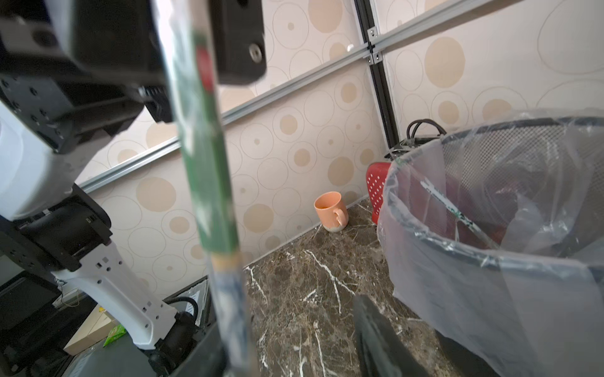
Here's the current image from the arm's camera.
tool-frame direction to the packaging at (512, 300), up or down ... down
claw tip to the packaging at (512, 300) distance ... 16.4 cm
